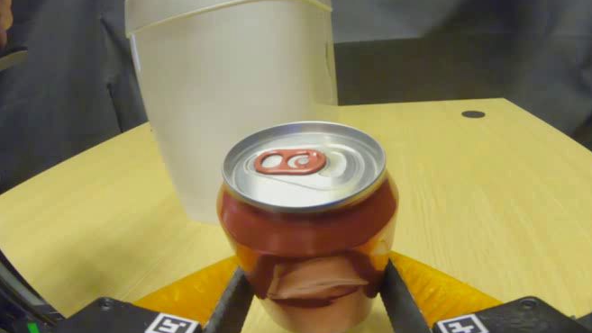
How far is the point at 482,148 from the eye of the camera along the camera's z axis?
0.387 meters

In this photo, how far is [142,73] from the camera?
0.779ft

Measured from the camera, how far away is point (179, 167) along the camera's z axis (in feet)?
0.947

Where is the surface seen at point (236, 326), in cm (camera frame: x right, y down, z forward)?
(-2.6, 7.6, 10.0)

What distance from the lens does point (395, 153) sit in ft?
1.409

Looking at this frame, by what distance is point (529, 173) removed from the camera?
0.287m

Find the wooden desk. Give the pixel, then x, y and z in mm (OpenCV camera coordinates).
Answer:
(515,192), at (253, 44, 264)

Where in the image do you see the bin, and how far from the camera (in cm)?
(235,84), 22.5 cm

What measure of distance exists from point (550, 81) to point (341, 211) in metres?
0.821

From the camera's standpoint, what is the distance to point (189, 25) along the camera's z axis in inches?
7.86

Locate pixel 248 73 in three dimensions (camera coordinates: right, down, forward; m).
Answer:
(-0.040, -0.085, 0.220)

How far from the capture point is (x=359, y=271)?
0.091m

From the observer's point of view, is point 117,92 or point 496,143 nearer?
point 496,143

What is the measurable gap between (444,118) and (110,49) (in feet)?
4.056

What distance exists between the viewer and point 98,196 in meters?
0.416

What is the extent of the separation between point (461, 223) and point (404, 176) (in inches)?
4.94

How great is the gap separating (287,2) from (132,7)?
153mm

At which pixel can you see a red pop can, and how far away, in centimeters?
(305, 228), 7.9 centimeters

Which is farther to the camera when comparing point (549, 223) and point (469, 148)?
point (469, 148)

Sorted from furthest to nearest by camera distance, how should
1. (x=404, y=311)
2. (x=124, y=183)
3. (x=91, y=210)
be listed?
(x=124, y=183)
(x=91, y=210)
(x=404, y=311)
